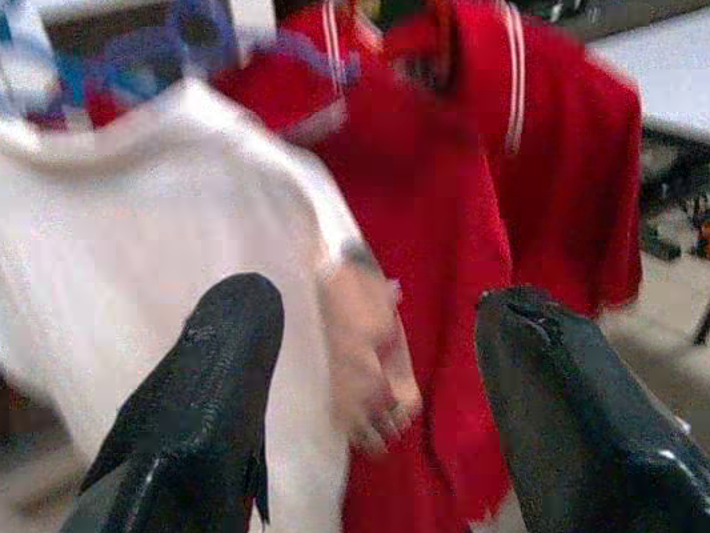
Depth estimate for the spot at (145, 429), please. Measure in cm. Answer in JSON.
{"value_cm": 6.1}
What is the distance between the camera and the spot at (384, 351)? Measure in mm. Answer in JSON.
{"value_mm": 323}
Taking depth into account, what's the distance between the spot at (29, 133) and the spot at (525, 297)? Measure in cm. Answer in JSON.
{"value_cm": 29.9}
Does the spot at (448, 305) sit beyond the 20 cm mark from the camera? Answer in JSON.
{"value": true}
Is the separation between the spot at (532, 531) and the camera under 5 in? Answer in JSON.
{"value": true}
